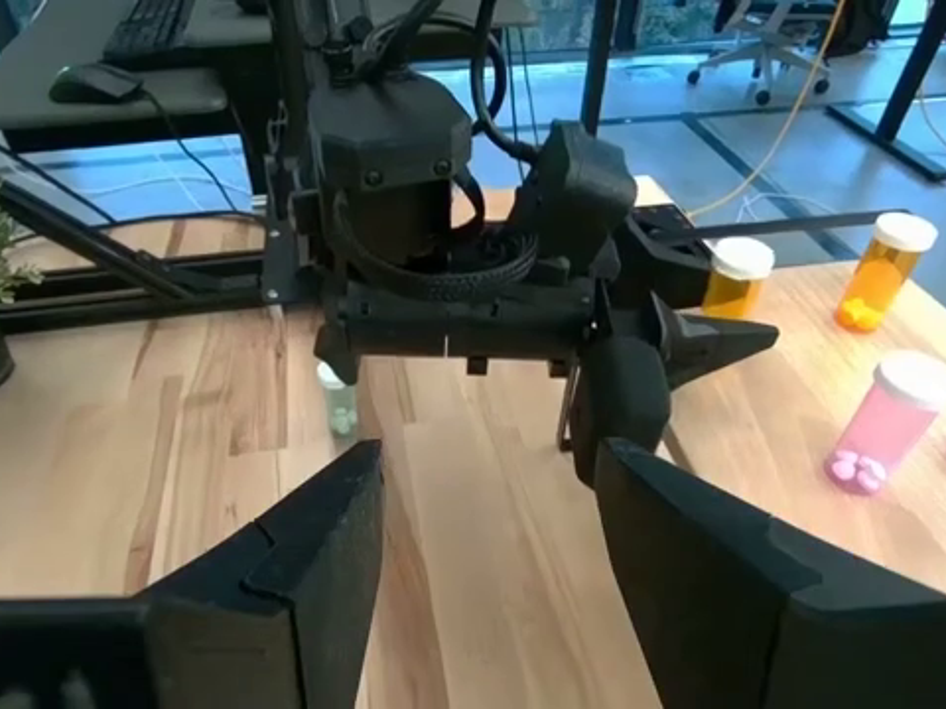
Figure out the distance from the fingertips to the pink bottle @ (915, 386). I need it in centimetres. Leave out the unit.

20.9

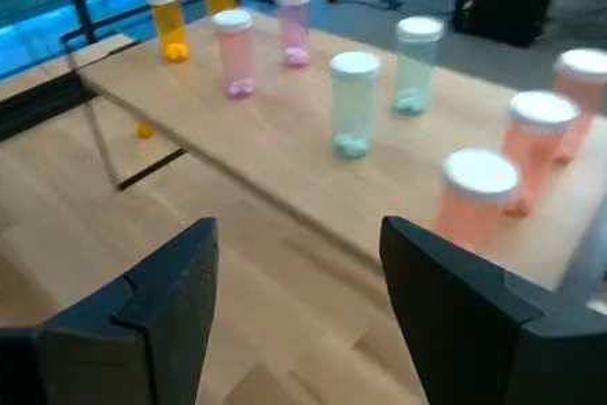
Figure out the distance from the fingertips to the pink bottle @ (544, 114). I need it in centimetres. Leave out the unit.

15.0

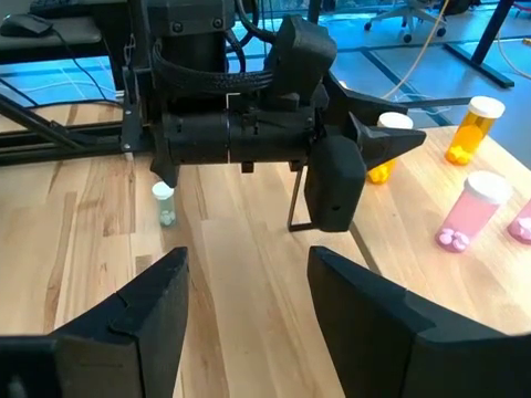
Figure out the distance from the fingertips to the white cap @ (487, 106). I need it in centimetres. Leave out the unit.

31.7

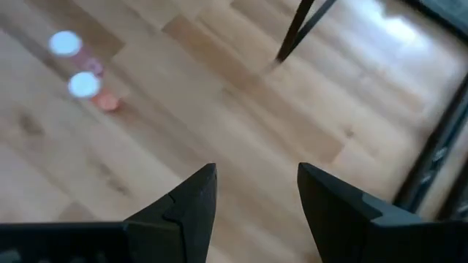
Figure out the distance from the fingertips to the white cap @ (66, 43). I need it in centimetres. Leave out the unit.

25.5

